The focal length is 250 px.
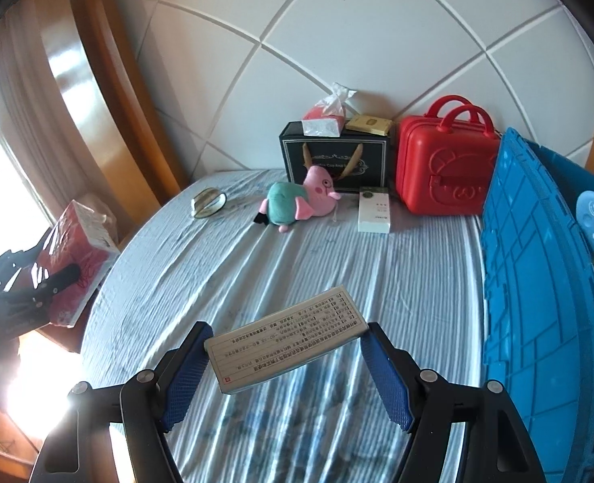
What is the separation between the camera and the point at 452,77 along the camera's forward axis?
0.443 m

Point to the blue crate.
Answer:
(534,306)

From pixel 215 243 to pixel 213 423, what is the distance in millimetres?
441

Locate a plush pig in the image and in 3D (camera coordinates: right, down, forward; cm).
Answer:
(301, 203), at (1.0, -9.0, 58.5)

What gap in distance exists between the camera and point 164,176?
0.864 metres

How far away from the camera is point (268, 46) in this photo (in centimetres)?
52.5

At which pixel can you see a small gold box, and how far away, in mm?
(368, 126), 554 mm

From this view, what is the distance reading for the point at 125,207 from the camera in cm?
102.7

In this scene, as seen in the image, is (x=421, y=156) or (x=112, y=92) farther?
(x=112, y=92)

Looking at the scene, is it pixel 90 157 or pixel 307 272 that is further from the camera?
pixel 90 157

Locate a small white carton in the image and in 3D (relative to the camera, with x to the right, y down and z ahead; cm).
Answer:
(374, 214), at (18.2, -6.5, 56.4)

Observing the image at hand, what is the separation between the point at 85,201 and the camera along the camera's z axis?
108.5 cm

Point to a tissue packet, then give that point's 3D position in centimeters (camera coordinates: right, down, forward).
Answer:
(325, 117), at (6.6, -28.4, 51.7)

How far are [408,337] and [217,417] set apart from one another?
369mm

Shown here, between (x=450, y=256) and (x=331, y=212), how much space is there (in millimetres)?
317

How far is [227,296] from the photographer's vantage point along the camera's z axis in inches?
19.78

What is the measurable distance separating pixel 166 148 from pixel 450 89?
938 millimetres

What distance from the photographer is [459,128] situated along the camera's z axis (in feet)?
1.400

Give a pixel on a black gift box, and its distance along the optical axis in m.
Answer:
(332, 156), 0.607 m

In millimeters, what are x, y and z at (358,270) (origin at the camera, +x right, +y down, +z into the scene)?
(129, 59, 510)

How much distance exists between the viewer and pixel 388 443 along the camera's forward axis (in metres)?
0.273

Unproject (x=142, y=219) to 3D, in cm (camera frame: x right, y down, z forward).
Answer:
(-75.7, -12.0, 105.9)

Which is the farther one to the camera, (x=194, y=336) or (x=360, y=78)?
(x=360, y=78)
